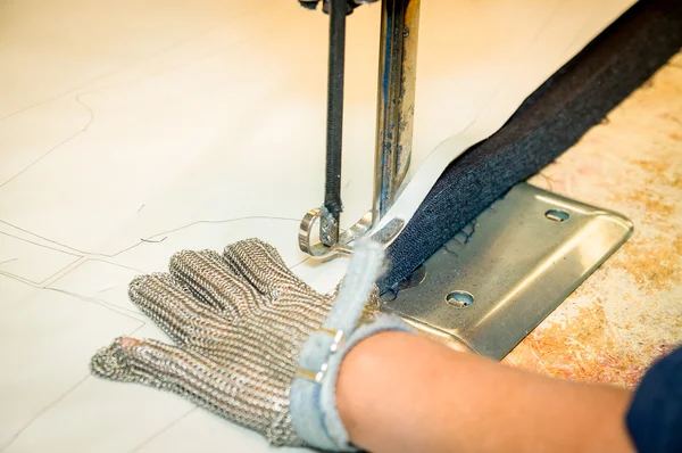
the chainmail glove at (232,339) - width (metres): 0.14
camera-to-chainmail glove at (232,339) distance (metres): 0.90
